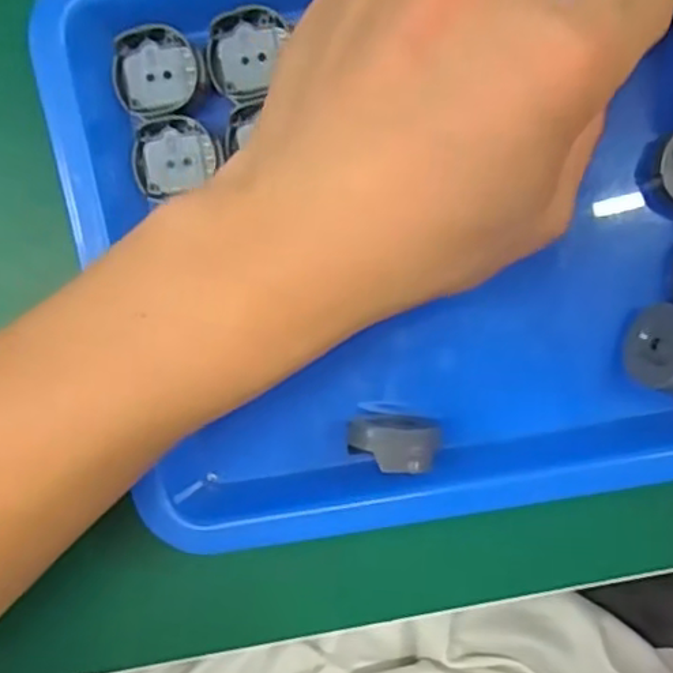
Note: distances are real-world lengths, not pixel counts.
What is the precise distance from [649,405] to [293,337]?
0.123 metres

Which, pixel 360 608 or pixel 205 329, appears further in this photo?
pixel 360 608

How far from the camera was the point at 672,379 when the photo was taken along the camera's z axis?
0.219 metres

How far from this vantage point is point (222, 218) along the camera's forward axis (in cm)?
18.9

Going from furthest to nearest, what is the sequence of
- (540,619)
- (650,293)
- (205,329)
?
(540,619) > (650,293) > (205,329)

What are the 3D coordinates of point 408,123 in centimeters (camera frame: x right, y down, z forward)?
(1.6, -4.5, 17.1)

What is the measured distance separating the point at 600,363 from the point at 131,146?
16.2cm

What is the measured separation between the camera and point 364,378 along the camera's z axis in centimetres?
26.0

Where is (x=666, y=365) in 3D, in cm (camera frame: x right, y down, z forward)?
(9.6, 0.9, 22.1)

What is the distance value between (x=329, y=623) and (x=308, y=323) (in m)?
0.140

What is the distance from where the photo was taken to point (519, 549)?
26.6cm

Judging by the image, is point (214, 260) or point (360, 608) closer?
point (214, 260)

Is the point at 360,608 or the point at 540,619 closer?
the point at 360,608

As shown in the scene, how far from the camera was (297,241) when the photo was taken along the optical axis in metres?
0.181

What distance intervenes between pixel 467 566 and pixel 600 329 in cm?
9.5

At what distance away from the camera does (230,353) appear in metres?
0.187

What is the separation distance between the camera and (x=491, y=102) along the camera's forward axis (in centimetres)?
16.7

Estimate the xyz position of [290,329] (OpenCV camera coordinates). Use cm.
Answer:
(-1.1, -0.1, 18.8)

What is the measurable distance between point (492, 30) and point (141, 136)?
0.414 ft

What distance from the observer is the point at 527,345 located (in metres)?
0.252

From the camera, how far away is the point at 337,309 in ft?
0.619

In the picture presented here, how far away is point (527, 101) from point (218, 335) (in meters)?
0.086

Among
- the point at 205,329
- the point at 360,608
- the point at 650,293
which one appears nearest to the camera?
the point at 205,329
